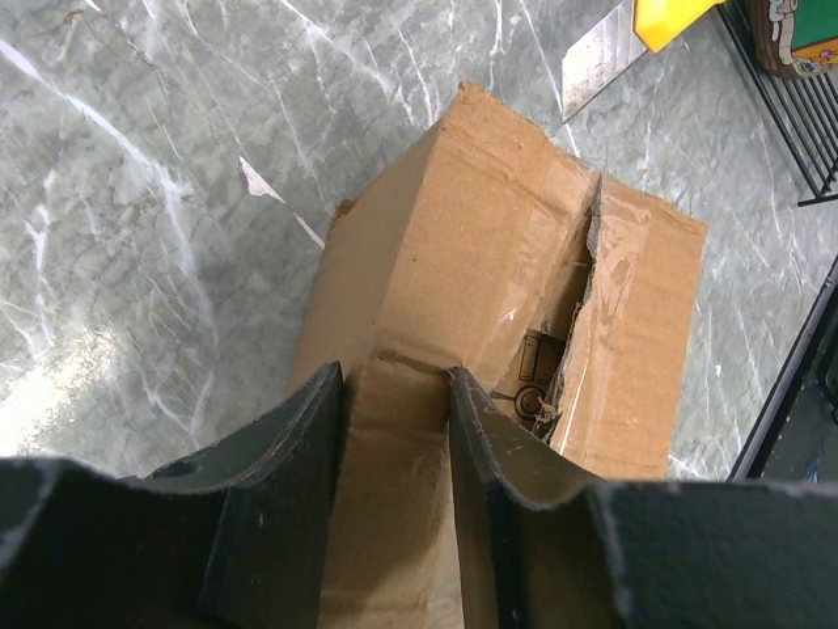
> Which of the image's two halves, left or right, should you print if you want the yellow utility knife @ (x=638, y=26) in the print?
Right.
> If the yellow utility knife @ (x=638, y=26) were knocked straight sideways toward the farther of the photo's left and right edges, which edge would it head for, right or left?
Left.
